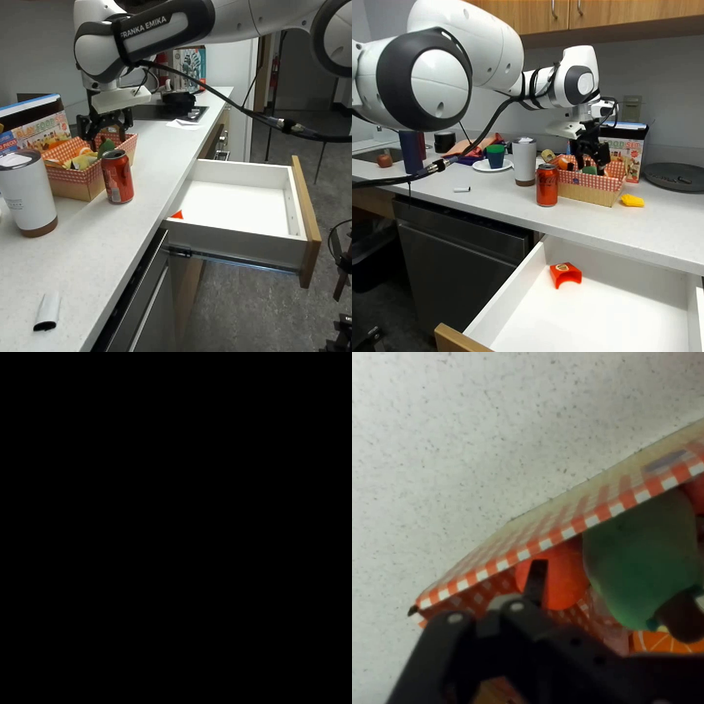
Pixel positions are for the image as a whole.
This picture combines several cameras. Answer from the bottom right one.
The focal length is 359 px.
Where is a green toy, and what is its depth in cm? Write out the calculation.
Location: (641, 557)
Opposite edges: (591, 584), (702, 562)
Apparent size = √((702 − 591)² + (584 − 562)²) = 113 px
Actual size ≈ 5.2 cm
Distance from the camera = focal length × actual size / apparent size = 359 × 5.2 / 113 = 16.5 cm
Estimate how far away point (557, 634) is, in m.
0.095
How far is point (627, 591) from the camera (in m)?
0.152
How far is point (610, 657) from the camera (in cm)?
8.7
